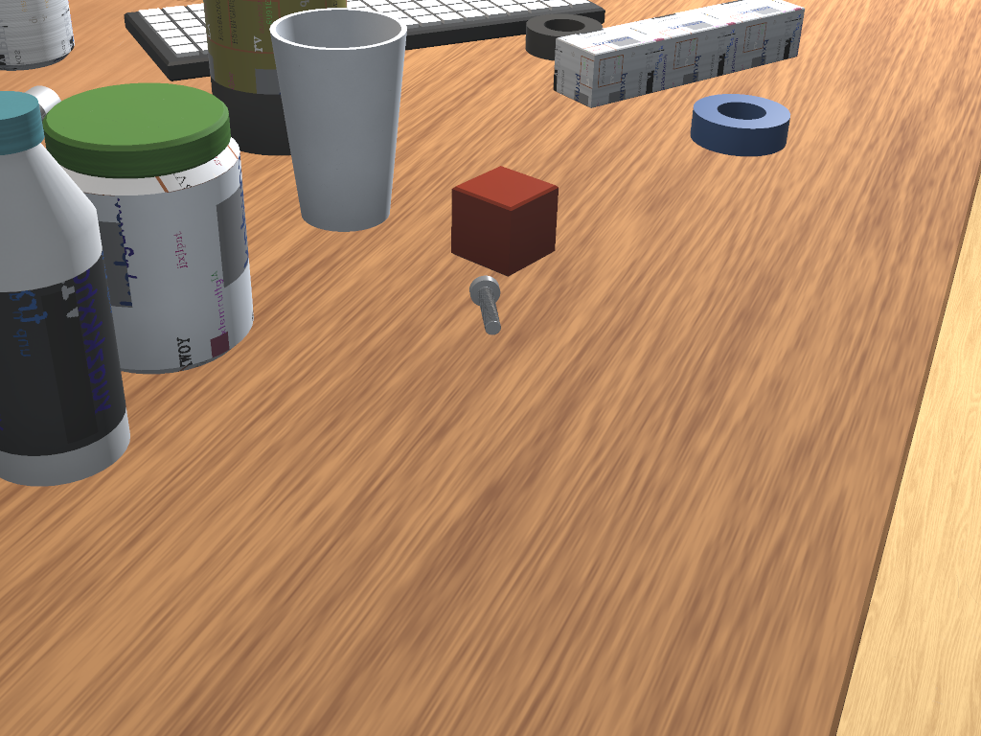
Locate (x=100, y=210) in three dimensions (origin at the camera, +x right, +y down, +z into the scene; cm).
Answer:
(-16.3, -6.6, 53.2)

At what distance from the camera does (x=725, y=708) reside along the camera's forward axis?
0.419 m

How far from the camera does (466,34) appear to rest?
3.239ft

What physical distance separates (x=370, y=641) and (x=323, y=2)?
1.485 feet

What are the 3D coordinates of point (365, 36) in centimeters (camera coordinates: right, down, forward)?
(-6.9, -18.4, 70.7)

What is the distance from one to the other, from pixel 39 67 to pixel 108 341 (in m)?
0.494

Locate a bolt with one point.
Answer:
(487, 301)

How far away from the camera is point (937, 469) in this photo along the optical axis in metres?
1.603

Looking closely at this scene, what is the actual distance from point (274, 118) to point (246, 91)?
0.023m

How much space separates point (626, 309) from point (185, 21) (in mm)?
495

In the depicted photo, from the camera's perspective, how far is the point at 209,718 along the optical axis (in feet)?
1.344

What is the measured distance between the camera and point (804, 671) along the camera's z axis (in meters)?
0.434

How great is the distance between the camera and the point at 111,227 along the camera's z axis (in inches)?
21.09

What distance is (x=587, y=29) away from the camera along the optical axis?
0.974 metres

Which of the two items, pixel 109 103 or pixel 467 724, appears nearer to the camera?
pixel 467 724

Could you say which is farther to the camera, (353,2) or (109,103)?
(353,2)

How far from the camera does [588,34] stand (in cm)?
89.8

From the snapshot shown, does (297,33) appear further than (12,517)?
Yes

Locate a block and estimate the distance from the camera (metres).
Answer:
(504,219), 0.654 metres
